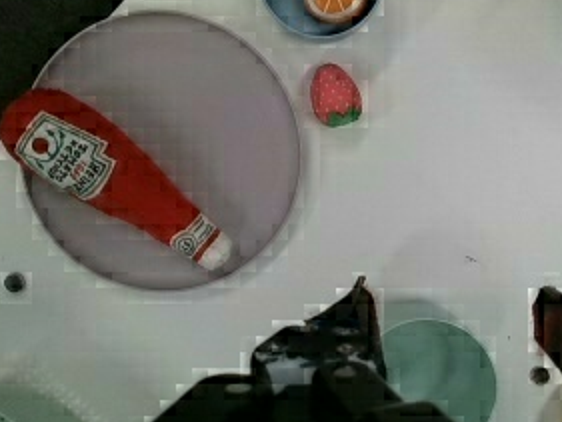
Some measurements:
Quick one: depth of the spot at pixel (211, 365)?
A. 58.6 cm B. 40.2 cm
A.
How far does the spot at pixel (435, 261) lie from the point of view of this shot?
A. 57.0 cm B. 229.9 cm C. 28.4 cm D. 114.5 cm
A.
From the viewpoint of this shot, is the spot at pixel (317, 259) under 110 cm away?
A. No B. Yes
B.
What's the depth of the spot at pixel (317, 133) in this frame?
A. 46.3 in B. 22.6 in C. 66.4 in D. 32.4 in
B.
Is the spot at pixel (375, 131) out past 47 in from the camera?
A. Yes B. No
B.
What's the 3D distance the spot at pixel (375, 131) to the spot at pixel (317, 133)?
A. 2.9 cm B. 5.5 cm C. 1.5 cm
B.
